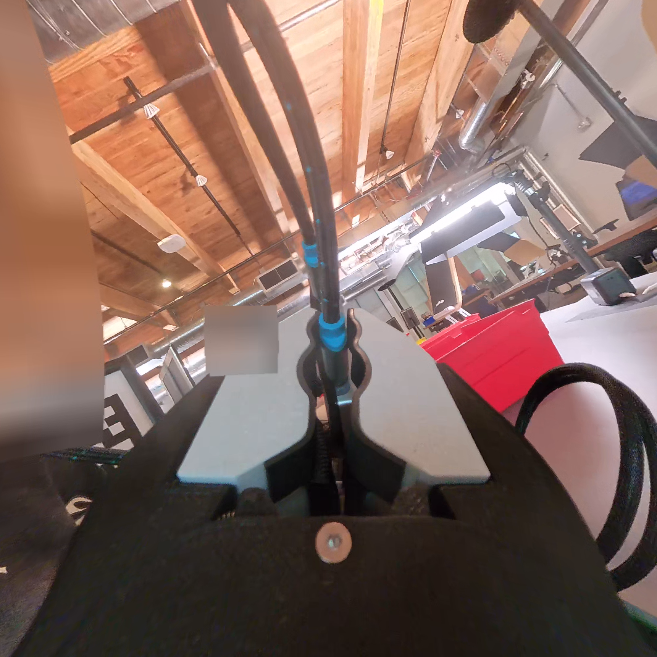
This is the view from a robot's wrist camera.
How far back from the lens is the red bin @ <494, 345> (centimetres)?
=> around 39.9cm
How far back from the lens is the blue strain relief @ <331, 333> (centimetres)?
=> around 11.6cm
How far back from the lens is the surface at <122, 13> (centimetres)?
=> around 133.4cm
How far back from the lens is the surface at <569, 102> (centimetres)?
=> around 429.4cm
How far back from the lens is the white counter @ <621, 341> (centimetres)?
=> around 39.1cm
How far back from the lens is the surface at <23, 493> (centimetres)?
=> around 22.6cm
